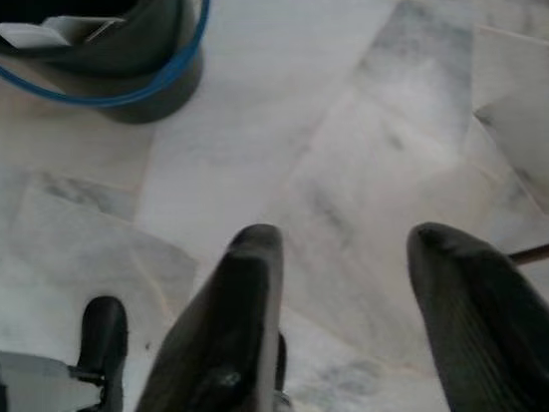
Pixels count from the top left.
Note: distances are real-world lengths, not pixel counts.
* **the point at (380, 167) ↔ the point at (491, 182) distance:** 18 centimeters
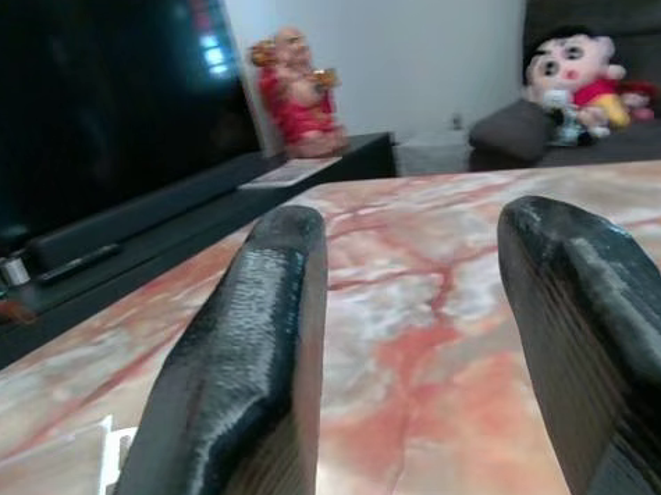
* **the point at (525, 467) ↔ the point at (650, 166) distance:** 43 centimeters
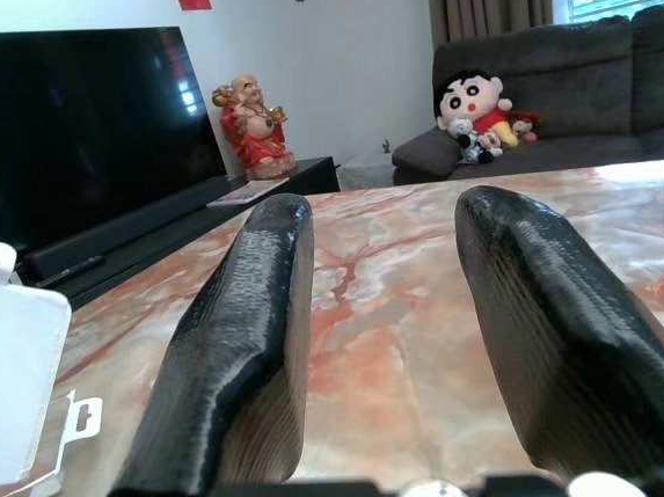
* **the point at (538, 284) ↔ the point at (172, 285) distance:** 55 centimeters
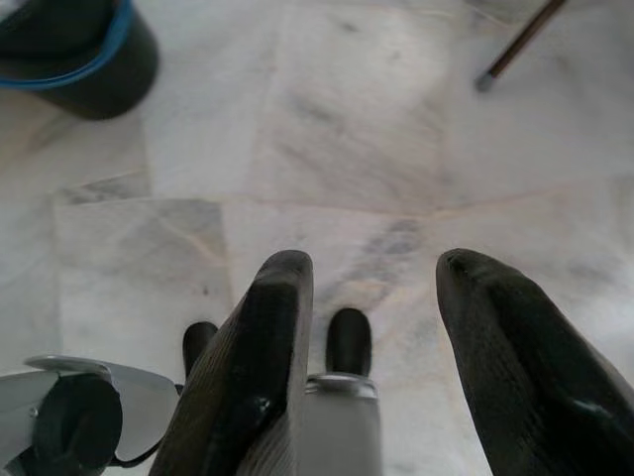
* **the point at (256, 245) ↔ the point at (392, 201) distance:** 23 centimeters
